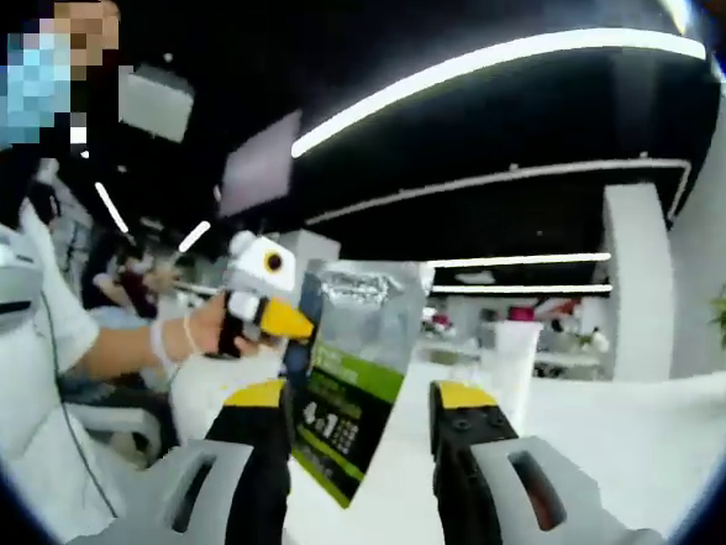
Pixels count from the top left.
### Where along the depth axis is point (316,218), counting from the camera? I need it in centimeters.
Maybe 475.3 cm.

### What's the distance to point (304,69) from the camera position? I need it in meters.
That's 1.751 m.

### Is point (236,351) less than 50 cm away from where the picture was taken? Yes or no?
Yes

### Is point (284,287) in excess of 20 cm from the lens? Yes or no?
Yes

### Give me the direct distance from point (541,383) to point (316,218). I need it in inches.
That's roughly 177.6 in.

